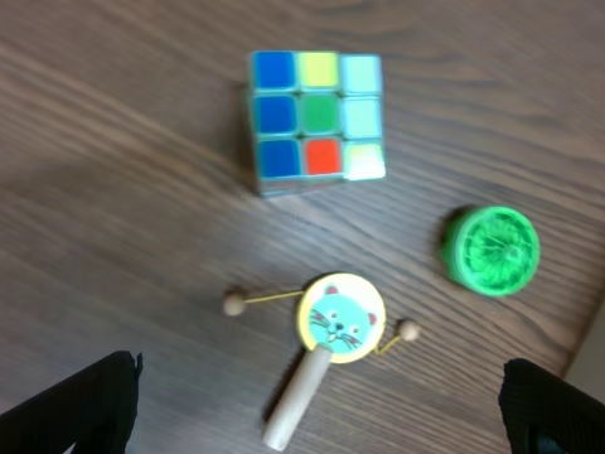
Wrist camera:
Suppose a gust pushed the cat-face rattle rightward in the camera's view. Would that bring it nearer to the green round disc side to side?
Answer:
yes
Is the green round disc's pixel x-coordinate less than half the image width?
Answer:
no
